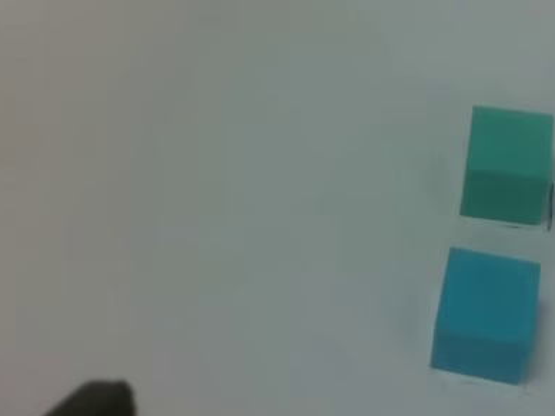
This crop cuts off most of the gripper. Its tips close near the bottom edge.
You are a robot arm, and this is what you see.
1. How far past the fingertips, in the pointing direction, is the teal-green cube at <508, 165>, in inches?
Estimated 11.1 inches.
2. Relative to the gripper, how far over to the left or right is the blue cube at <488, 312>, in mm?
47 millimetres to the right, roughly.
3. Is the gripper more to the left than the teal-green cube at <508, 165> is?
yep
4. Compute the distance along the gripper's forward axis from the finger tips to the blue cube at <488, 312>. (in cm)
Roughly 21.2 centimetres.
